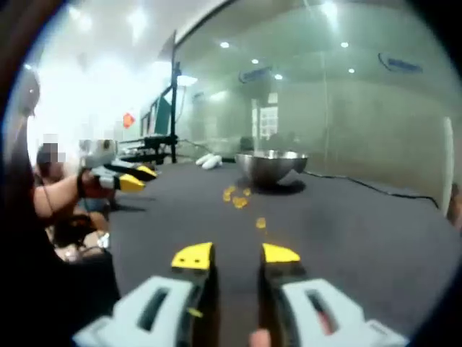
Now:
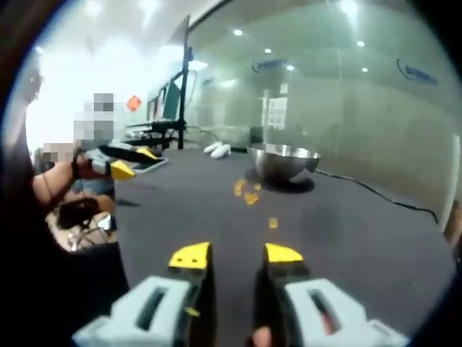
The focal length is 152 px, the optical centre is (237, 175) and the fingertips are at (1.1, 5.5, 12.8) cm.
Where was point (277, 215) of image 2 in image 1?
[265, 216]
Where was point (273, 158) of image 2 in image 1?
[261, 162]
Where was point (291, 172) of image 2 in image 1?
[279, 174]
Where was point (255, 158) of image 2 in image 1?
[243, 163]
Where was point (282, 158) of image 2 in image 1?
[269, 161]
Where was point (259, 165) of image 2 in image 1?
[248, 170]
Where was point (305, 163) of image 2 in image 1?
[292, 163]
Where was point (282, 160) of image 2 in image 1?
[269, 162]
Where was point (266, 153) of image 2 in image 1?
[253, 157]
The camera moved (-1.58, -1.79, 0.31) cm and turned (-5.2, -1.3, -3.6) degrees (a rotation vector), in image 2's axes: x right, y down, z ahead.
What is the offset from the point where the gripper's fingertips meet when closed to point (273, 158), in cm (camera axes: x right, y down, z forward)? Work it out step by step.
Match in image 1: (261, 162)
Lens distortion: small
Without the rotation = (261, 162) rotated by (5.2, 1.3, 3.6) degrees = (266, 150)
Disparity in y = 150 - 158 = -8 px, too small to triangulate
Depth by eye: about 30.9 cm
Right of the camera: about 7.6 cm
Down from the camera: about -3.4 cm
Offset = (right, down, depth) - fingertips = (7.6, -3.4, 30.9) - (1.1, 5.5, 12.8) = (6.5, -8.9, 18.1) cm
Would closing now pinch that exact spot? no
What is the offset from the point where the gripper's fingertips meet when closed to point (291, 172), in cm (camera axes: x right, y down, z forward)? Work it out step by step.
Match in image 1: (279, 174)
Lens distortion: small
Without the rotation = (279, 174) rotated by (5.2, 1.3, 3.6) degrees = (283, 163)
Disparity in y = 163 - 172 = -9 px, too small to triangulate
Depth by eye: about 31.4 cm
Right of the camera: about 11.6 cm
Down from the camera: about -0.6 cm
Offset = (right, down, depth) - fingertips = (11.6, -0.6, 31.4) - (1.1, 5.5, 12.8) = (10.5, -6.1, 18.6) cm
Would closing now pinch that exact spot? no
